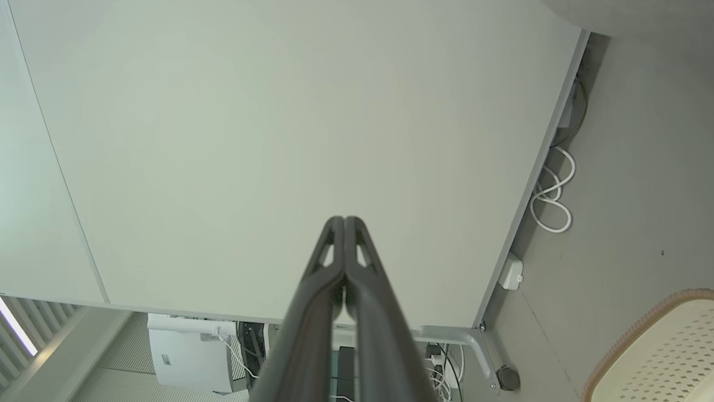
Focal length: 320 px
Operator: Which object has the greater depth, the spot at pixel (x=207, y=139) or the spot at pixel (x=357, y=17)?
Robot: spot at pixel (x=207, y=139)
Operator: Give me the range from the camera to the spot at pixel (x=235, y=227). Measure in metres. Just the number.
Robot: 0.808
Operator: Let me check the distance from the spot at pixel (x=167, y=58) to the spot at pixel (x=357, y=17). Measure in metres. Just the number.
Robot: 0.389
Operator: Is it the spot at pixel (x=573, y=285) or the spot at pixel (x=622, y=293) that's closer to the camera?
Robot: spot at pixel (x=622, y=293)
